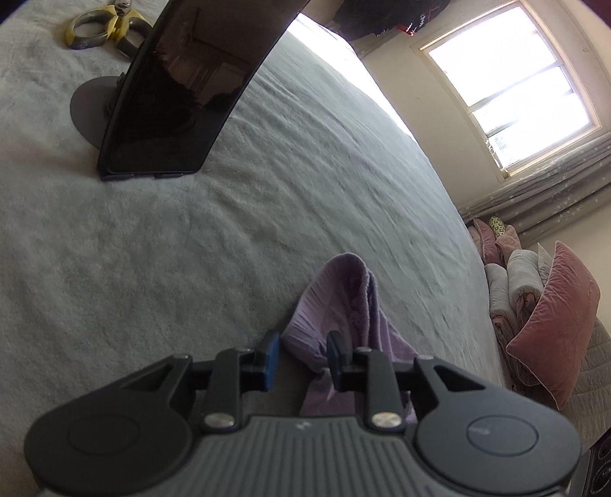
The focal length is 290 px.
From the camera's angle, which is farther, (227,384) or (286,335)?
(286,335)

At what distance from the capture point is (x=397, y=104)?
6.964 feet

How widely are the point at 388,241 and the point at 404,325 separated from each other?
119 millimetres

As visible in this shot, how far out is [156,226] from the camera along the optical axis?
133 millimetres

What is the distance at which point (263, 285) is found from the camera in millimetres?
174

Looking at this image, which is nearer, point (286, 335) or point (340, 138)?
point (286, 335)

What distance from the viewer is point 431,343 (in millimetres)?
349

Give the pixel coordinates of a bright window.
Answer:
[508, 77]

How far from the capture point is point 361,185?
0.38 m

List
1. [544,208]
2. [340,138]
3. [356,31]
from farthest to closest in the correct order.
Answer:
[544,208] > [356,31] > [340,138]

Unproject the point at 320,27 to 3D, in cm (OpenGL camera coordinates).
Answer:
(7.7, 109.0, -94.2)

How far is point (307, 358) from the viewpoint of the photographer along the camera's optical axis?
0.16m

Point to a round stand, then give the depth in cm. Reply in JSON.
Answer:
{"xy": [91, 111], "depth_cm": 12.1}

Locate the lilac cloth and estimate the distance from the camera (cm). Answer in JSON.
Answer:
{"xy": [336, 301], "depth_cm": 19.5}

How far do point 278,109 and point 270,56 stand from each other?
161mm

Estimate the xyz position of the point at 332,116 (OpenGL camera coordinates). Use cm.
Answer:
(4.7, 24.6, -41.4)

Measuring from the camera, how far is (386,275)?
0.32m

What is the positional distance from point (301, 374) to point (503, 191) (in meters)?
2.57

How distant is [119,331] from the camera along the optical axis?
98 mm

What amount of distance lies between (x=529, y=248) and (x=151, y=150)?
9.498ft
